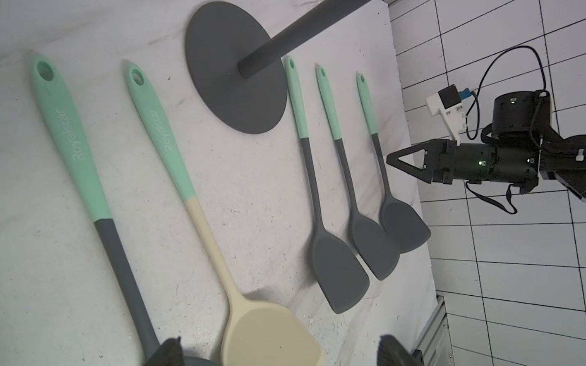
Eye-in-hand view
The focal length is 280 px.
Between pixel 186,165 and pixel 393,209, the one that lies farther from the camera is pixel 393,209.
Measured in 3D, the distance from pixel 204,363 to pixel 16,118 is 217 millimetres.
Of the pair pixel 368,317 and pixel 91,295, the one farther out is pixel 368,317.
